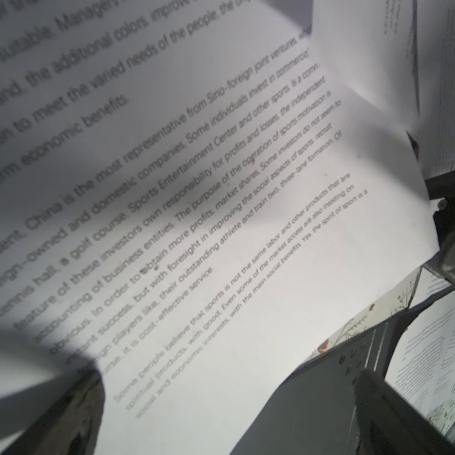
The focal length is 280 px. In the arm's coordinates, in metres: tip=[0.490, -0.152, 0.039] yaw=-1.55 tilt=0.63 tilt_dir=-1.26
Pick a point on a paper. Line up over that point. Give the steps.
Paper: pixel (117, 189)
Going straight down, the gripper lands at: (188, 342)
Offset right in the picture ≈ -0.022 m
Offset up in the picture ≈ 0.060 m
Picture right, in the arm's axes = (cos(yaw), sin(yaw)) = (cos(-1.55), sin(-1.55)) = (0.021, -1.000)
Picture up, in the arm's axes = (-sin(yaw), cos(yaw)) = (1.000, 0.021)
Move = offset right × picture right + offset up × picture up = -0.022 × (0.021, -1.000) + 0.060 × (1.000, 0.021) = (0.060, 0.023) m
New position = tip + move = (0.490, -0.152) + (0.060, 0.023) = (0.550, -0.129) m
Length of the move = √(0.060² + 0.023²) = 0.064 m
Already lined up (within 0.02 m)? 0.064 ≥ 0.02, so no
